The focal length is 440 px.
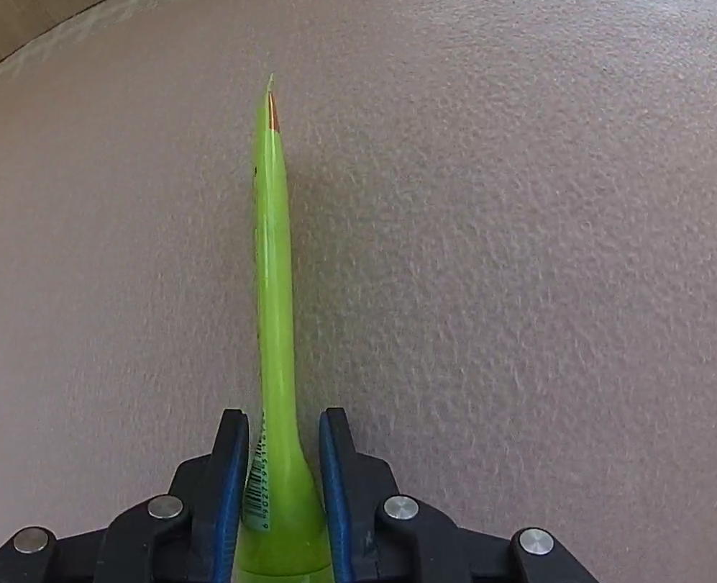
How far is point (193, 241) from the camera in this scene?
0.156 metres

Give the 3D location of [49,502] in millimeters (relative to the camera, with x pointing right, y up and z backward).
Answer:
(-127, -90, -138)

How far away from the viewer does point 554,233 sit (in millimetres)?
126

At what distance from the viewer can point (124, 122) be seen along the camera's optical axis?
0.628 ft

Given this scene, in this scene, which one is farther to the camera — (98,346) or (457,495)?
(98,346)

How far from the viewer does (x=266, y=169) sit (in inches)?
4.89

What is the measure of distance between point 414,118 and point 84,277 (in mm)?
151

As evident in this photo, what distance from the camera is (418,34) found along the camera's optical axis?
0.161 m

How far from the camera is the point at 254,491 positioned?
3.88 inches

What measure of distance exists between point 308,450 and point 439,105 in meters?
0.123

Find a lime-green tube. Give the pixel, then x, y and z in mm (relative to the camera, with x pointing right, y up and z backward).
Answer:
(277, 356), at (-21, -17, -112)

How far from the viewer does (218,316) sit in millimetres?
144

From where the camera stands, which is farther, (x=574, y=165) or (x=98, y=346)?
(x=98, y=346)

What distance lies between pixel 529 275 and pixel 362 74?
0.100m

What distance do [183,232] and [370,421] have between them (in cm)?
9.9

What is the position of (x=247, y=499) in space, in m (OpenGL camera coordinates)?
(-0.026, -0.051, -0.098)

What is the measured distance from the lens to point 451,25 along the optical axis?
15.9cm

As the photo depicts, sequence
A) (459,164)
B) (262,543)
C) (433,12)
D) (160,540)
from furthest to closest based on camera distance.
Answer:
(433,12) → (459,164) → (262,543) → (160,540)
